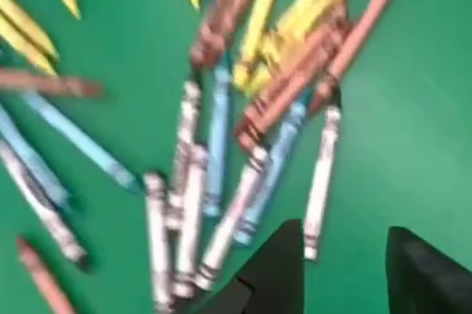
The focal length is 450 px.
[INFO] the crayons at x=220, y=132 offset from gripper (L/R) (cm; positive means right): -5.8
